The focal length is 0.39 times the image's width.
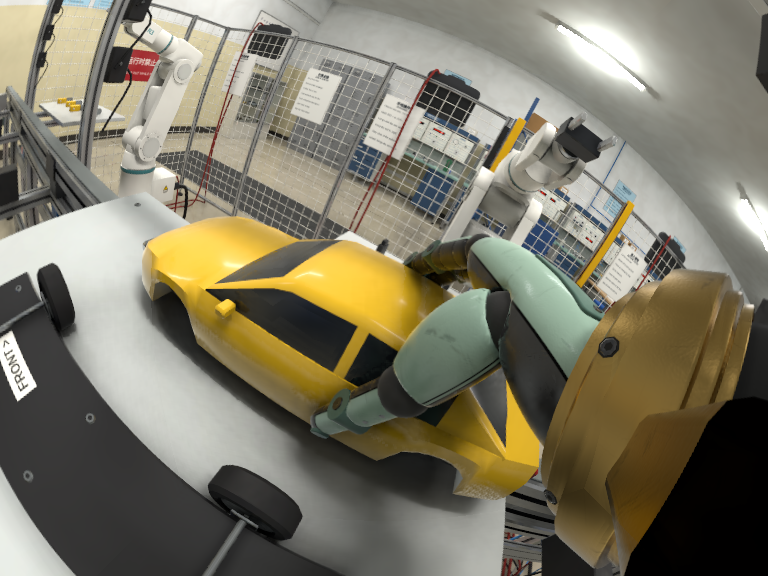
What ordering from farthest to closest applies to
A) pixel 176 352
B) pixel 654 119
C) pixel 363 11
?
1. pixel 363 11
2. pixel 654 119
3. pixel 176 352

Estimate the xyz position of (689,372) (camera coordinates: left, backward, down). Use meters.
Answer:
(-0.038, -0.022, 0.011)

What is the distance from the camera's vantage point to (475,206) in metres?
0.641

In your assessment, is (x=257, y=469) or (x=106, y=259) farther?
(x=106, y=259)

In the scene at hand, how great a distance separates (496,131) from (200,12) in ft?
15.889

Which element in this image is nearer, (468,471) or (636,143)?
(468,471)

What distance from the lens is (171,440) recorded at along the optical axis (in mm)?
101

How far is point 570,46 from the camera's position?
2.184m

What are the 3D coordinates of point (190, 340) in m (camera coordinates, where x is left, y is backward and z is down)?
(0.118, -0.152, 0.032)

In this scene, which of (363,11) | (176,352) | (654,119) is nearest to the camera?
(176,352)

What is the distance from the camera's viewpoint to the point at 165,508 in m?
0.067

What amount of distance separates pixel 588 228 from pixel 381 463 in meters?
5.369

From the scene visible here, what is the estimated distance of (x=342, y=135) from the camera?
178.20 inches

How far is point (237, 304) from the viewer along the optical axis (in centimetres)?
12.2

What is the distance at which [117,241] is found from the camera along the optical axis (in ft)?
0.573

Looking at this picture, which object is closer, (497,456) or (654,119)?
(497,456)

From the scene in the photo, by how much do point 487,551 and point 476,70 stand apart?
18.290 feet

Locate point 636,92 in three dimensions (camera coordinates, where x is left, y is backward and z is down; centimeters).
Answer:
(-304.4, -207.0, -235.7)

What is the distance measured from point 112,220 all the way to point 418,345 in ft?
0.960

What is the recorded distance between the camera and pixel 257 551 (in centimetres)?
7.2

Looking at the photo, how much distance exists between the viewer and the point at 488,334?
73 mm

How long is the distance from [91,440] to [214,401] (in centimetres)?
7.1
